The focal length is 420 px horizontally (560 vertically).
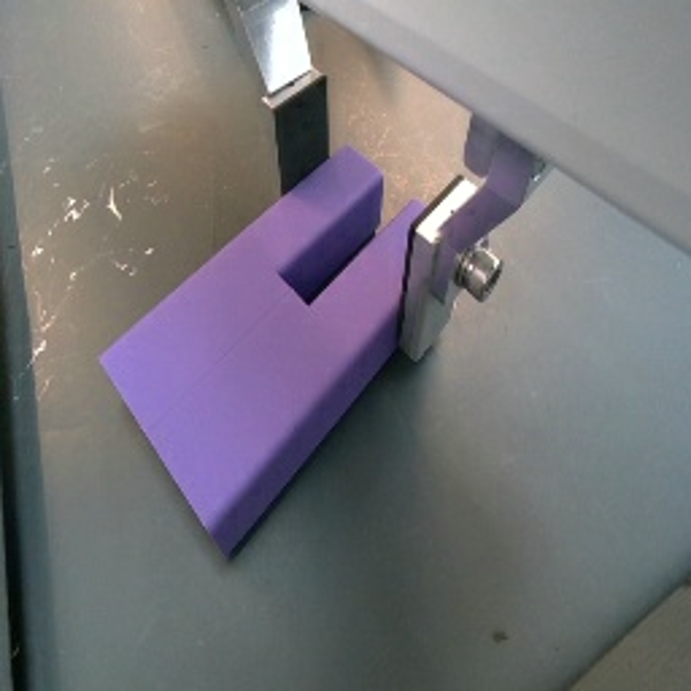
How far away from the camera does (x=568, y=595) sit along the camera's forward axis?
114 millimetres

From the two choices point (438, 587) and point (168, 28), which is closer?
point (438, 587)

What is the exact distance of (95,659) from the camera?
0.103 m

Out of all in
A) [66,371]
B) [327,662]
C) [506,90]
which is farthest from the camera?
[66,371]

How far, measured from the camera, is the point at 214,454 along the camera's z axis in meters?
0.113

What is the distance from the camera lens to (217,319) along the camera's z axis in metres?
0.131

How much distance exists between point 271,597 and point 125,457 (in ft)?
0.176

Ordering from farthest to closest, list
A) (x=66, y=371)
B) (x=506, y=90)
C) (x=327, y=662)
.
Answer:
1. (x=66, y=371)
2. (x=327, y=662)
3. (x=506, y=90)

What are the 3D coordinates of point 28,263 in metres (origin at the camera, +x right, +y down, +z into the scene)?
(-0.113, -0.023, 0.152)

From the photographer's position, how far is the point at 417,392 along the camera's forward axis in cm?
13.8

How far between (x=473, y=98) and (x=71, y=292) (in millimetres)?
141

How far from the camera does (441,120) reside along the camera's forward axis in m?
0.197

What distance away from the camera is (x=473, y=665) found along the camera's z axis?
0.350 feet

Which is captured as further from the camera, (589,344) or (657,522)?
(589,344)

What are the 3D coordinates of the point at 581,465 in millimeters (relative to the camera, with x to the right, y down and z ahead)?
(76, 28, 130)

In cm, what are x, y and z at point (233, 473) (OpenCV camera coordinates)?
(-2.7, 2.5, 11.1)

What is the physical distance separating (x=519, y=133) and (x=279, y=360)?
0.079 meters

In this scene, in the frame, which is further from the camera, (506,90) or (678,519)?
(678,519)

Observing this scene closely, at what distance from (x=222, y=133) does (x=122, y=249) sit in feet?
0.198

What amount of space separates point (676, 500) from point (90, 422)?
0.589 ft

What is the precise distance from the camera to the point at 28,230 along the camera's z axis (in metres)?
0.158

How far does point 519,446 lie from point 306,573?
0.072 meters

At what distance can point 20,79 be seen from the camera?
7.68 inches
